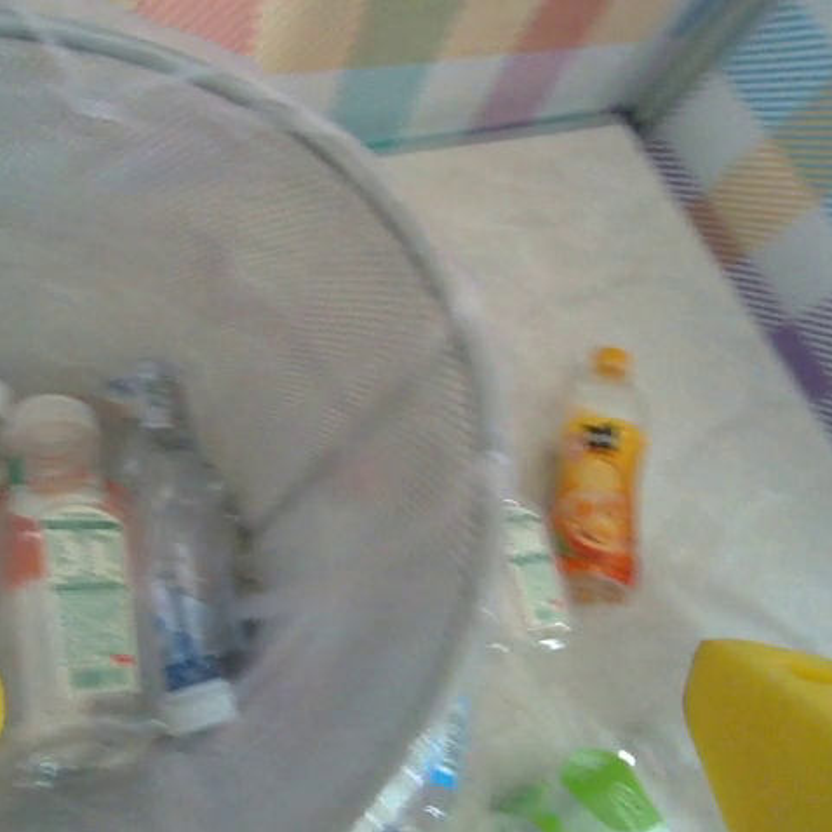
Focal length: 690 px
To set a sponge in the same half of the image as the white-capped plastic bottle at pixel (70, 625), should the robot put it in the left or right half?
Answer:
left
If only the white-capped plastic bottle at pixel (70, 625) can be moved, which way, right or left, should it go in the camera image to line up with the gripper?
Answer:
right
